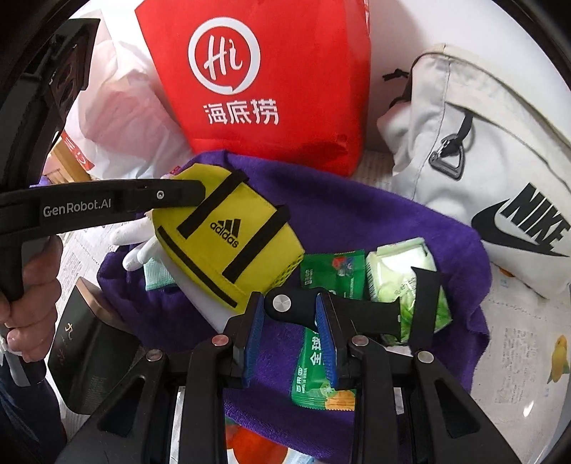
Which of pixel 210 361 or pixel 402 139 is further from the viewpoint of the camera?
pixel 402 139

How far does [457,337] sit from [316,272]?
0.418 feet

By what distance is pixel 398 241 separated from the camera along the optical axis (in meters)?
0.182

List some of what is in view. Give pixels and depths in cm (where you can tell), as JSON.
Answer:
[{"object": "green snack packet", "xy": [318, 365]}, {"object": "pale green wipes pack", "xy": [396, 271], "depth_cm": 14.8}, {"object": "white glove", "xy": [143, 230], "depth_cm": 17.3}, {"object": "purple towel", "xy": [375, 221], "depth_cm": 19.4}, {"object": "grey Nike bag", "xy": [482, 171]}]

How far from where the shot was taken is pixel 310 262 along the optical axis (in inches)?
7.41

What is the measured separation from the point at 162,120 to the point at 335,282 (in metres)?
0.312

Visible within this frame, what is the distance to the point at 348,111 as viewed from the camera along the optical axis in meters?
0.157

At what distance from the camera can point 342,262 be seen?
0.578 feet

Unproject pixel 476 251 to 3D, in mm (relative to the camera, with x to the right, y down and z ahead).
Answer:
(159, 8, 138)

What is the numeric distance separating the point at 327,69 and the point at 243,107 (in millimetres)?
94

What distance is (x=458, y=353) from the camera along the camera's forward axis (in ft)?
0.343

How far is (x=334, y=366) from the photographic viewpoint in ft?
0.223

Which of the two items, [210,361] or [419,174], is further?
[419,174]

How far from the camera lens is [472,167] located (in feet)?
0.418

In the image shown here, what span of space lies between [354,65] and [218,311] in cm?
21.6

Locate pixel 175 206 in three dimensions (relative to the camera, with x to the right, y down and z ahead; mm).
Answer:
(-77, -24, 131)

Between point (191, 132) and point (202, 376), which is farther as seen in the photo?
point (191, 132)

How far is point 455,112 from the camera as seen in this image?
0.122m
